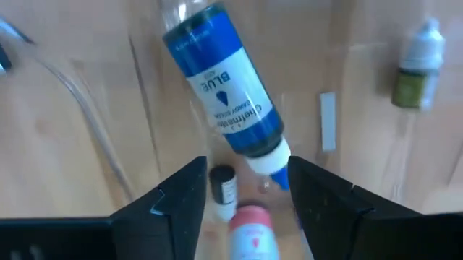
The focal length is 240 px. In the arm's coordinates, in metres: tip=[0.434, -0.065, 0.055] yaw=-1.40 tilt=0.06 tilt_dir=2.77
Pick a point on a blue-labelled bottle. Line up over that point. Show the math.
Blue-labelled bottle: at (225, 86)
Going straight down, the gripper lands at: (250, 140)
Gap right in the image: about -0.014 m
Gap up in the image: about 0.032 m
Image right, in the arm's axes = (cos(yaw), sin(yaw)) = (cos(-1.40), sin(-1.40)) = (0.170, -0.985)
Image up, in the arm's axes = (-sin(yaw), cos(yaw)) = (0.985, 0.170)
Move = gap right * image right + gap up * image up = -0.014 * (0.170, -0.985) + 0.032 * (0.985, 0.170) = (0.029, 0.019) m
Target = tip + move = (0.434, -0.065) + (0.029, 0.019) = (0.463, -0.046) m
Length of the move = sqrt(0.029^2 + 0.019^2) = 0.035 m
Lined up before the move (within 0.02 m)? 0.035 >= 0.02, so no
